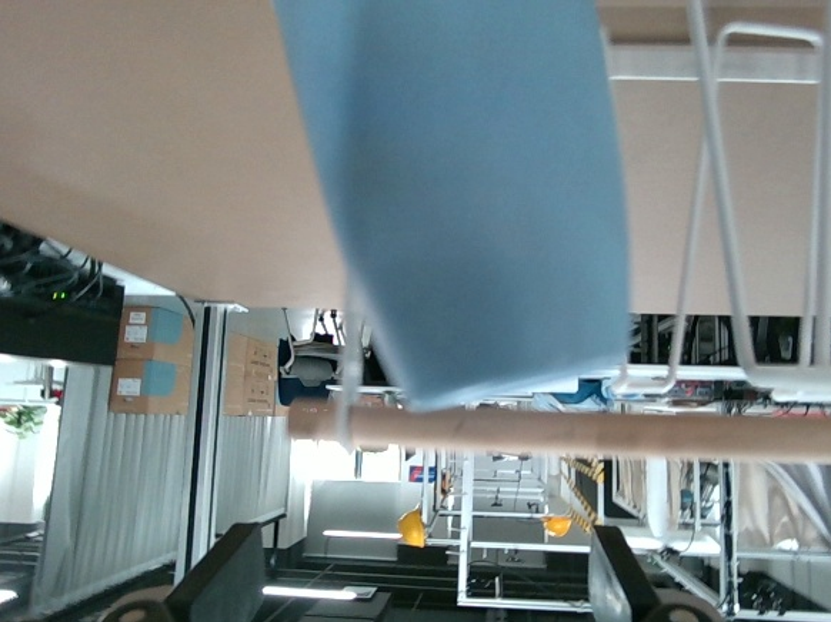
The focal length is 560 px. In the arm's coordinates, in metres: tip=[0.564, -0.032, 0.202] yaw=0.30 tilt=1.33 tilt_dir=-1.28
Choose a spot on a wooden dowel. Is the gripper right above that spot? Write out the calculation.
Wooden dowel: at (600, 430)
Going straight down, the gripper lands: above the picture
Error right in the picture ≈ 0.048 m
Error up in the picture ≈ 0.010 m (measured in the arm's xy plane; from this camera angle, the point appears below the landing spot)
Picture right, in the arm's axes = (cos(yaw), sin(yaw)) = (cos(0.30), sin(0.30)) = (0.955, 0.296)
Picture up, in the arm's axes = (-sin(yaw), cos(yaw)) = (-0.296, 0.955)
Move = error right × picture right + error up × picture up = 0.048 × (0.955, 0.296) + 0.010 × (-0.296, 0.955) = (0.043, 0.024) m
Target = tip + move = (0.564, -0.032) + (0.043, 0.024) = (0.607, -0.008) m
Distance to move = √(0.043² + 0.024²) = 0.049 m
Lined up (within 0.02 m)? 0.049 ≥ 0.02, so no
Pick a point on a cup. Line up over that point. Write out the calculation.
Cup: at (457, 187)
Going straight down, the gripper lands: above the picture
Error right in the picture ≈ 0.006 m
Error up in the picture ≈ 0.071 m (measured in the arm's xy plane; from this camera angle, the point appears below the landing spot)
Picture right, in the arm's axes = (cos(yaw), sin(yaw)) = (cos(0.30), sin(0.30)) = (0.955, 0.296)
Picture up, in the arm's axes = (-sin(yaw), cos(yaw)) = (-0.296, 0.955)
Move = error right × picture right + error up × picture up = 0.006 × (0.955, 0.296) + 0.071 × (-0.296, 0.955) = (-0.015, 0.070) m
Target = tip + move = (0.564, -0.032) + (-0.015, 0.070) = (0.549, 0.038) m
Distance to move = √((-0.015)² + 0.070²) = 0.072 m
Already lined up (within 0.02 m)? 0.072 ≥ 0.02, so no
